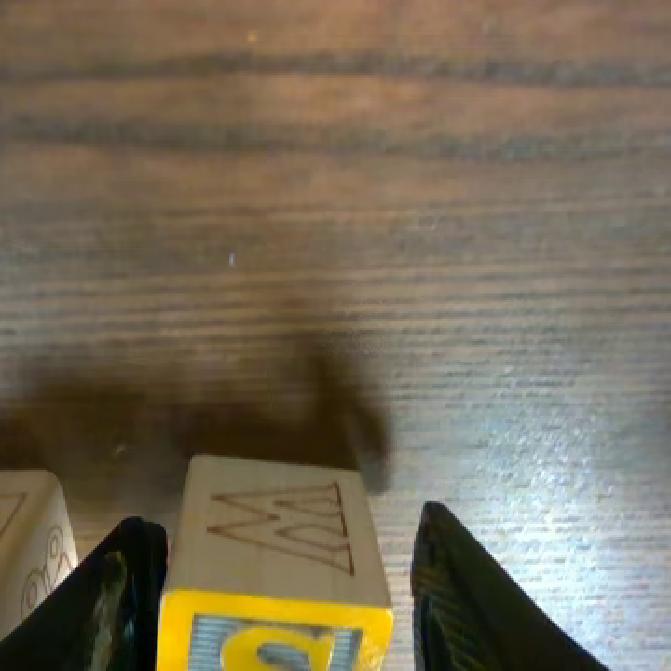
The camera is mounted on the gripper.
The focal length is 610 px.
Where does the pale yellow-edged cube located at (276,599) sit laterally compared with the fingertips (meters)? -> right by 0.002 m
